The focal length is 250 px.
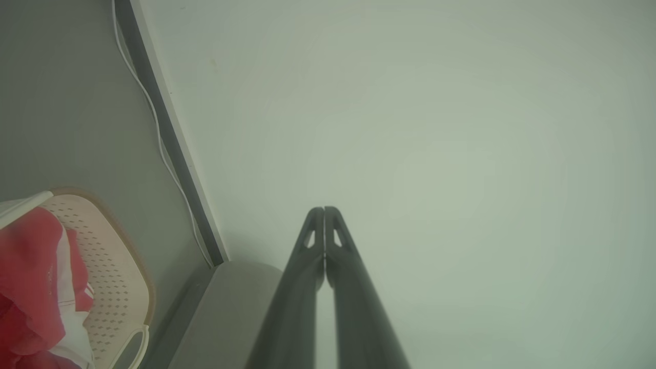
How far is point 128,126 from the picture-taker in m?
0.599

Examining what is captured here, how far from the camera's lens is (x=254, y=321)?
2.054ft

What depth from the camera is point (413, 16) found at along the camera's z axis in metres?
0.563

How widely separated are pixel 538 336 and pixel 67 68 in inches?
73.86

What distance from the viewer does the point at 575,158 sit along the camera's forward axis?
71.3 cm

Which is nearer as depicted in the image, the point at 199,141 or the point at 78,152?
the point at 78,152

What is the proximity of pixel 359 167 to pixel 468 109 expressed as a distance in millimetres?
332

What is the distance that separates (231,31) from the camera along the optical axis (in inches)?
23.09

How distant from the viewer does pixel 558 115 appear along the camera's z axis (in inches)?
25.99

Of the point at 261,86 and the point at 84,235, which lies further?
the point at 261,86

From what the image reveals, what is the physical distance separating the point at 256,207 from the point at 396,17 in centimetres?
66.6

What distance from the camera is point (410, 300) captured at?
105.2 cm

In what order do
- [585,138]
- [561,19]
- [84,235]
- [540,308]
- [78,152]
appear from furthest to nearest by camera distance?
[540,308]
[585,138]
[561,19]
[78,152]
[84,235]

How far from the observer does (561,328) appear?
3.593 feet

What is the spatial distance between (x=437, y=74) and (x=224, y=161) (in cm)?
64.3

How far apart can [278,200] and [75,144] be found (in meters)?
0.507

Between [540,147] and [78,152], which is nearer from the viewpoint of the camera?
[78,152]

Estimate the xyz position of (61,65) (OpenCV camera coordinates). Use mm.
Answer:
(-513, -245, 436)

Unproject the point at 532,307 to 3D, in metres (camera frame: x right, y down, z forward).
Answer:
(0.861, 0.483, 1.031)

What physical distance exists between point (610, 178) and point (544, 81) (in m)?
0.414

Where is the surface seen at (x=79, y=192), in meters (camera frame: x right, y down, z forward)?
(-0.347, -0.002, 0.327)

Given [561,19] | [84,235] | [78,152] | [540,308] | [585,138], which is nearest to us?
[84,235]

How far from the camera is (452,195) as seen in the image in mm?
793
